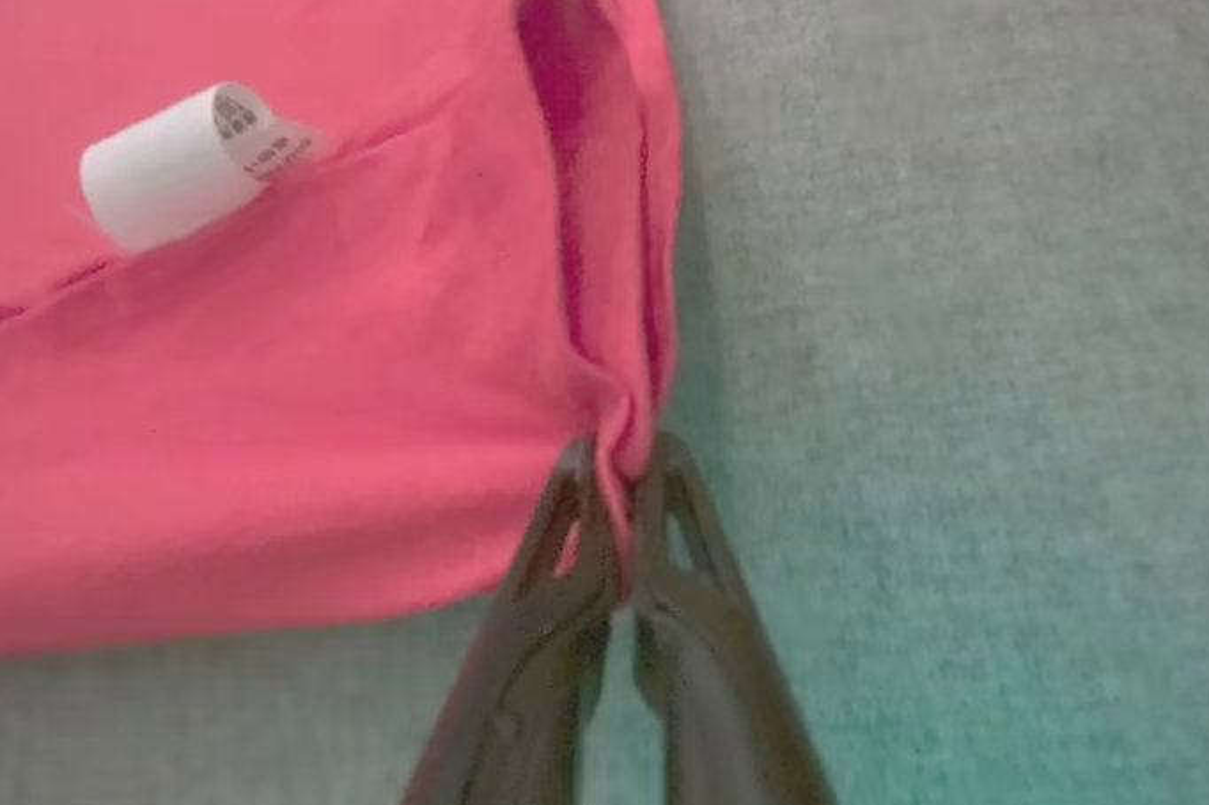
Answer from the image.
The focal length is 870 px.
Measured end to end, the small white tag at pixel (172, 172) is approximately 1.4 inches.
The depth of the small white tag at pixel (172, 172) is 5.7 inches.
